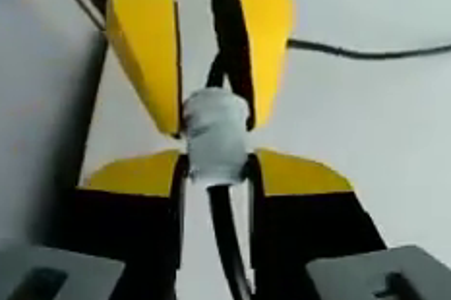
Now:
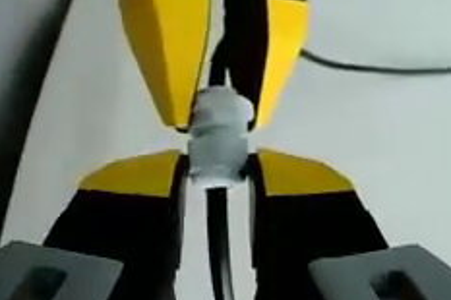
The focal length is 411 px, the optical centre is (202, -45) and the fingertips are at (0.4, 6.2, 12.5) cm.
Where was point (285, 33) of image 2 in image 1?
[265, 24]
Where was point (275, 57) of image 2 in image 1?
[259, 50]
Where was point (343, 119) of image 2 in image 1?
[388, 107]
